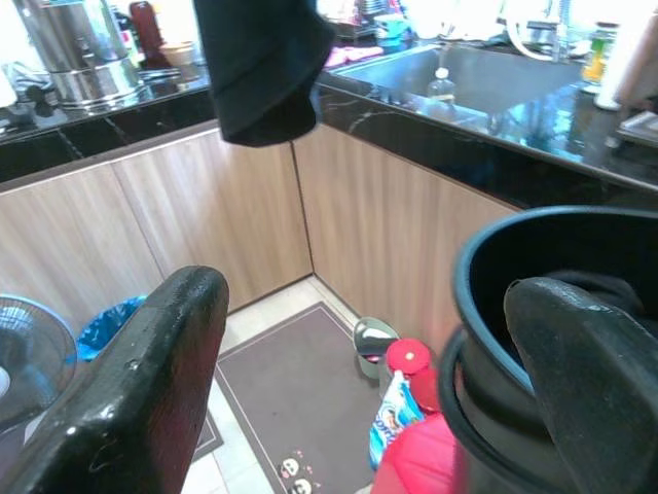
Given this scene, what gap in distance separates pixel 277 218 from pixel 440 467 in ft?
3.332

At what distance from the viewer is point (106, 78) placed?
106.1 cm

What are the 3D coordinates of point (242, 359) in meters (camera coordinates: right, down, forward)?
(-0.280, 0.346, 1.272)

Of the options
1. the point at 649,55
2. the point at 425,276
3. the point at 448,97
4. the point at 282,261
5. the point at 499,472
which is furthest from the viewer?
the point at 282,261

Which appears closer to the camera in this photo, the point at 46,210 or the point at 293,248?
the point at 46,210

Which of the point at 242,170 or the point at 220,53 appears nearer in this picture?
the point at 220,53

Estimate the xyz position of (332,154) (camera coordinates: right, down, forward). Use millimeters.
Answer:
(0, -242, 1074)

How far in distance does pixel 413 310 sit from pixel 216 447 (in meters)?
0.623

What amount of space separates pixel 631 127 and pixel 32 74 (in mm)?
1475

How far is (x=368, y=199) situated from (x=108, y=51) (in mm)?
770

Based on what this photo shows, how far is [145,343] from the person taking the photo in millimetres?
65

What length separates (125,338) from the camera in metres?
0.066

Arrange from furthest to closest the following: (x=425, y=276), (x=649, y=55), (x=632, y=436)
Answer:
(x=425, y=276), (x=649, y=55), (x=632, y=436)

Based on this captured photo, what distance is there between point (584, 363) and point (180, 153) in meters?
1.200

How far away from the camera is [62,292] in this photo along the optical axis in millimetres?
1116

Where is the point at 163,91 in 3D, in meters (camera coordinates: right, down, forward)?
(-0.466, -0.434, 1.128)

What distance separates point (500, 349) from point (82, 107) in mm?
1201

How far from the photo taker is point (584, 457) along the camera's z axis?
0.073 meters

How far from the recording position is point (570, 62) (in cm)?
86.2

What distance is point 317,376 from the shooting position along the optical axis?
120.0cm

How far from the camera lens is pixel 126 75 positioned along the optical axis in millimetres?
1106

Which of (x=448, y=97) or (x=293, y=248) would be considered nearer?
(x=448, y=97)

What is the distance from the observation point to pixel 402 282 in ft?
3.395
